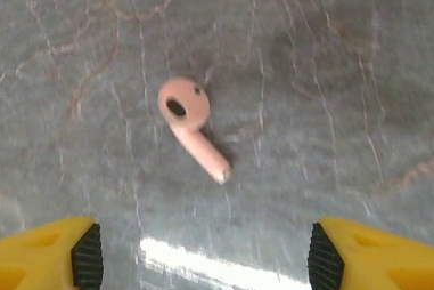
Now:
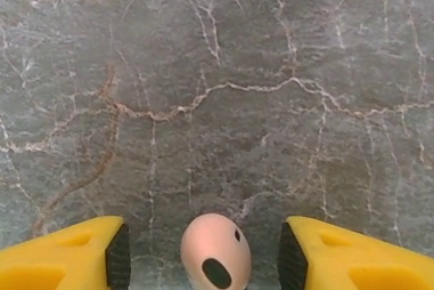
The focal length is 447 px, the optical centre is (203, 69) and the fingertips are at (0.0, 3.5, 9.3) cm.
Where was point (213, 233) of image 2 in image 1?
[177, 87]
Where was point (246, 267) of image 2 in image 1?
[203, 109]
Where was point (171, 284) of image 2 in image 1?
[163, 136]
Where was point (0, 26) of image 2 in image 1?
out of view
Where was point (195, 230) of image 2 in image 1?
[164, 85]
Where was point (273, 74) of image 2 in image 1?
out of view
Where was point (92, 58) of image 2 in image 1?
out of view
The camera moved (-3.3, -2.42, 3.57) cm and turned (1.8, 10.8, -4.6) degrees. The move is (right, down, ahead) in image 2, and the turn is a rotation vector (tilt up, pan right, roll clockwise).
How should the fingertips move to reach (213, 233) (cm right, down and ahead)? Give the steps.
In image 1: (177, 87)
Lens distortion: small
With the camera's turn undone = (177, 87) rotated by (-1.8, -10.8, 4.6) degrees = (88, 96)
Parallax in y = 96 − 233 = -137 px
Pixels from centre = 96 − 69 = 27 px
Depth = (focal length × move down − pixels from centre × move ahead) ÷ parallax = (447 × (-2.42) − 27 × 3.57) ÷ (-137) = (-1081.74 − 96.39) ÷ (-137) = -1178.13 ÷ (-137) = 8.6 cm
Right of the camera = (x − centre x) × depth ÷ focal length = (213 − 203) × 8.6 ÷ 447 = 0.2 cm
Down from the camera = (y − centre y) × depth ÷ focal length = (233 − 69) × 8.6 ÷ 447 = 3.2 cm
From the fingertips = (right, down, depth) − fingertips = (0.2, 3.2, 8.6) − (0.0, 3.5, 9.3) = (0.2, -0.3, -0.7) cm
Between the fingers? yes
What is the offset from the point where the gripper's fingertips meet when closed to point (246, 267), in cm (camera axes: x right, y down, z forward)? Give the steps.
In image 1: (203, 109)
Lens distortion: small
With the camera's turn undone = (203, 109) rotated by (-1.8, -10.8, 4.6) degrees = (114, 121)
Parallax in y = 121 − 267 = -146 px
Pixels from centre = 121 − 69 = 52 px
Depth = (focal length × move down − pixels from centre × move ahead) ÷ parallax = (447 × (-2.42) − 52 × 3.57) ÷ (-146) = (-1081.74 − 185.64) ÷ (-146) = -1267.38 ÷ (-146) = 8.7 cm
Right of the camera = (x − centre x) × depth ÷ focal length = (246 − 203) × 8.7 ÷ 447 = 0.8 cm
Down from the camera = (y − centre y) × depth ÷ focal length = (267 − 69) × 8.7 ÷ 447 = 3.9 cm
From the fingertips = (right, down, depth) − fingertips = (0.8, 3.9, 8.7) − (0.0, 3.5, 9.3) = (0.8, 0.4, -0.6) cm
Between the fingers? yes
